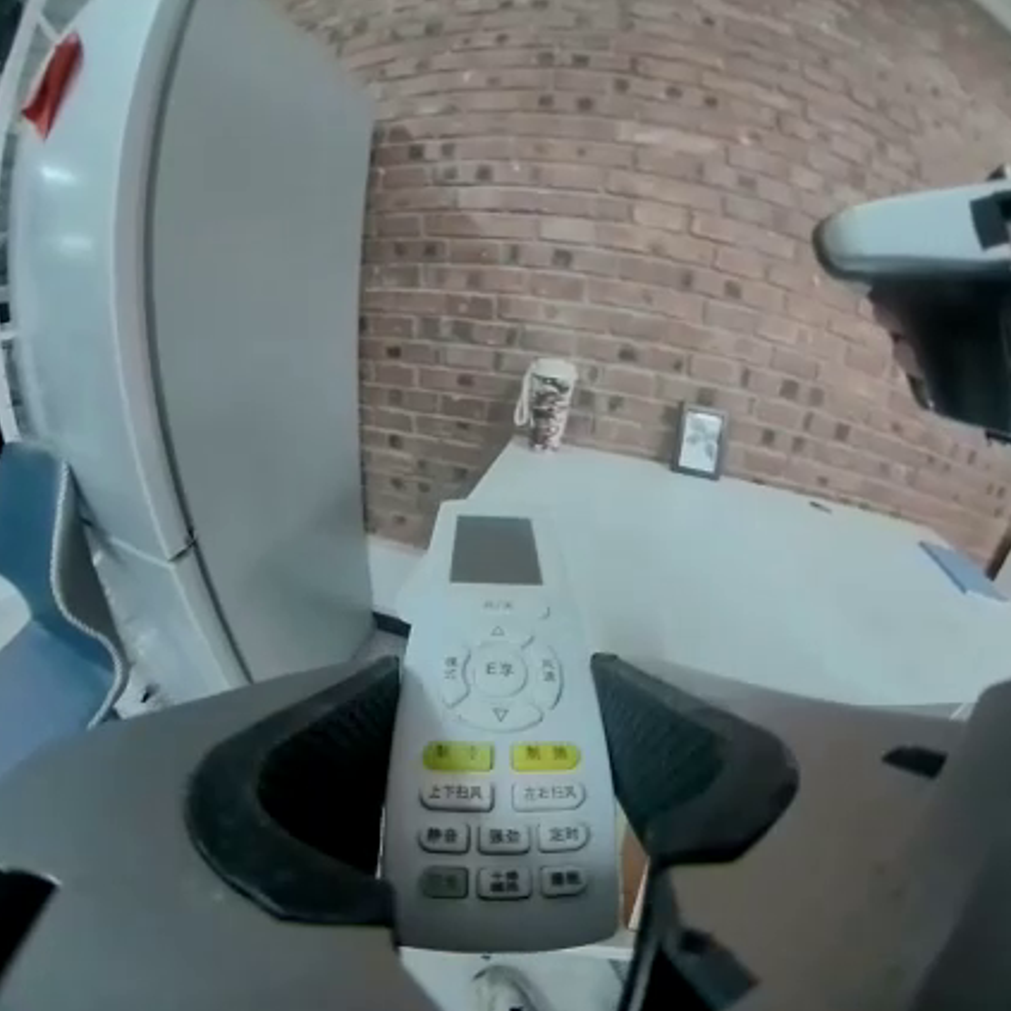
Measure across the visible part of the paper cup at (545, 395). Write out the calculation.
Real size: about 17.2 cm
Edge pixels: (534, 445), (555, 359)
Apparent size = sqrt((555 - 534)^2 + (445 - 359)^2) = 89 px
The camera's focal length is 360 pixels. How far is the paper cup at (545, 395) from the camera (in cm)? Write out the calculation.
Depth = focal length * real size / apparent size = 360 * 17.2 / 89 = 69.6 cm
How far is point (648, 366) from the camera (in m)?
0.701
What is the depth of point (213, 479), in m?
0.453
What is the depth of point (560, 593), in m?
0.108
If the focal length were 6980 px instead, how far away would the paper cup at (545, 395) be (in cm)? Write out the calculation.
Depth = focal length * real size / apparent size = 6980 * 17.2 / 89 = 1348.9 cm
